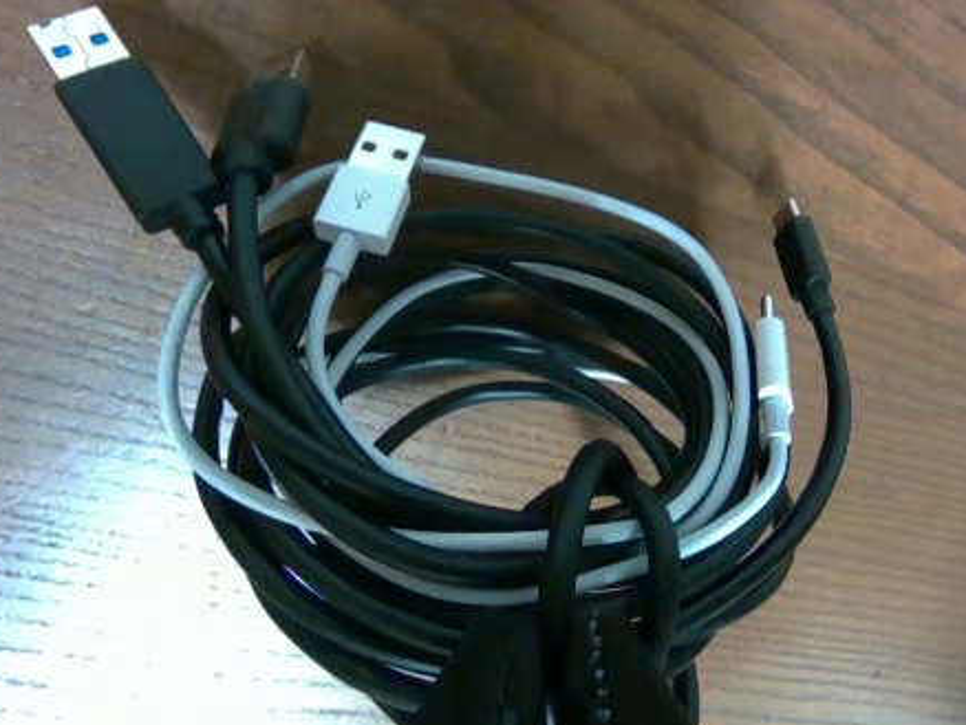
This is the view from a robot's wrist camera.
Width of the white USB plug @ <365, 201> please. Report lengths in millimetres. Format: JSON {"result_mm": 13}
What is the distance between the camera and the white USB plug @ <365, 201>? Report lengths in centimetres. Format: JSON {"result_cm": 12.4}
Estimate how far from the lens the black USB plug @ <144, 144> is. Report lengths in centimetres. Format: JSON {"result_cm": 11.1}
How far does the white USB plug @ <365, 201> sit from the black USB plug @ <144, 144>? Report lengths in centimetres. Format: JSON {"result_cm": 3.4}
